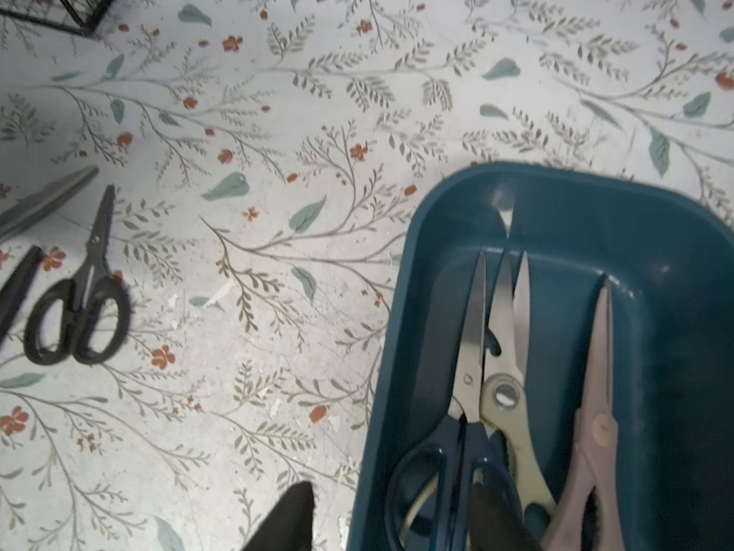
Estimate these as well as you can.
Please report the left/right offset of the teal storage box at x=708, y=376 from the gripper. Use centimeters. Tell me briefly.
Estimate: 15.2 cm right.

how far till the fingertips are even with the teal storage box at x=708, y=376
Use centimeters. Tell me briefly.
7.5 cm.

